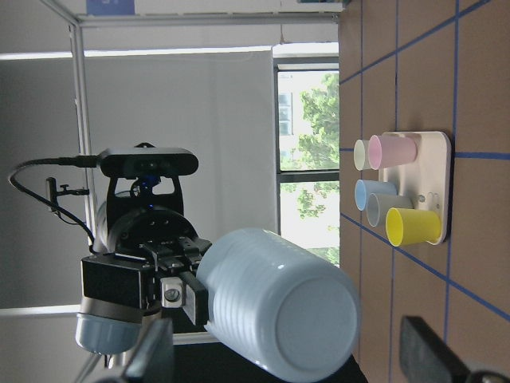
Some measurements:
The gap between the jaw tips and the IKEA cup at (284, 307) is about 29 mm.
